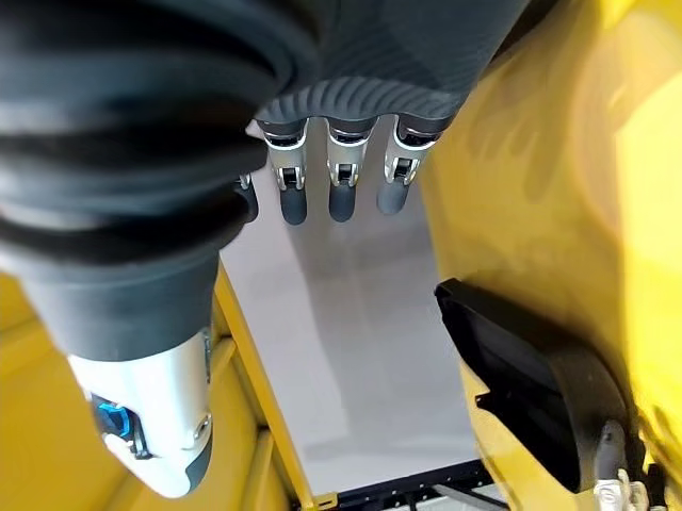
Q1. How far does the camera sit from the surface at [409, 158]?
[A] 5.6 cm [B] 29.0 cm [C] 9.7 cm [D] 16.8 cm
A1. D

Q2. How far does the camera sit from the surface at [354, 114]?
[A] 6.9 cm [B] 9.9 cm
A2. B

Q3. How far does the camera sit from the surface at [167, 205]?
[A] 2.6 cm [B] 4.9 cm
A3. B

Q4. How far does the camera sit from the surface at [649, 312]?
[A] 17.9 cm [B] 75.5 cm [C] 36.8 cm
A4. A

